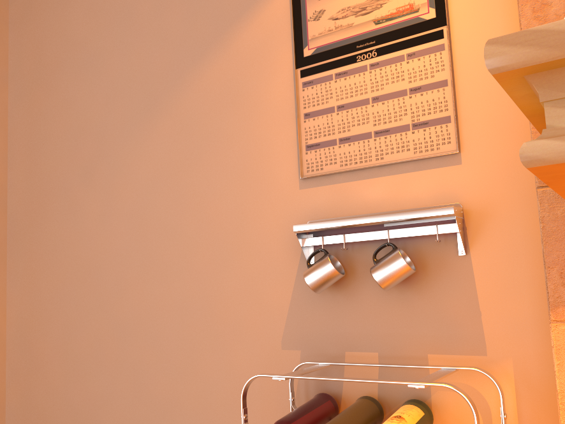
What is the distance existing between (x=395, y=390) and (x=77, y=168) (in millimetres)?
1348

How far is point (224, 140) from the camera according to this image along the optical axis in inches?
65.3

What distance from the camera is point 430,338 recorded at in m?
1.28

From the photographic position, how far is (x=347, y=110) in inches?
56.8

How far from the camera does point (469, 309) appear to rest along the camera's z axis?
4.05 ft

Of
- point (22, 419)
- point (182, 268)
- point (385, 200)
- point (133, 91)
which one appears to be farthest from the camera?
point (22, 419)

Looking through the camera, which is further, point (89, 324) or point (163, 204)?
point (89, 324)

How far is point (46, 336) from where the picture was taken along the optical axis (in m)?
2.04

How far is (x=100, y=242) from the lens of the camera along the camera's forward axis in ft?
6.30

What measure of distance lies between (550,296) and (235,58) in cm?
108

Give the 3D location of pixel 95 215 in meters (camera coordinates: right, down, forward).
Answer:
(-0.64, 0.01, 1.94)

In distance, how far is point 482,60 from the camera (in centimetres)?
127

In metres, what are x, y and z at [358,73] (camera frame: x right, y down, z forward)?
(0.19, -0.35, 1.43)

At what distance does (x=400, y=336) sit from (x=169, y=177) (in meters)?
0.87

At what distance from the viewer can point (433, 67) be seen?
4.35ft

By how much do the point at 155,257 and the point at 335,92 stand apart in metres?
0.77

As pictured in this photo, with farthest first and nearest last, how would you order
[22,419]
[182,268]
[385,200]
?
[22,419], [182,268], [385,200]

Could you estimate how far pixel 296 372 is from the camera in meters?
1.25

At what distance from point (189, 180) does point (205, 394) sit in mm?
630

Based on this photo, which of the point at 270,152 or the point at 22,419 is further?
the point at 22,419

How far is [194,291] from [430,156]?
79 cm

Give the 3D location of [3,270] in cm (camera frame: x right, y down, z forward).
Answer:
(-108, 23, 220)

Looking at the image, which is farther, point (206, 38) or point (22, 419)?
point (22, 419)
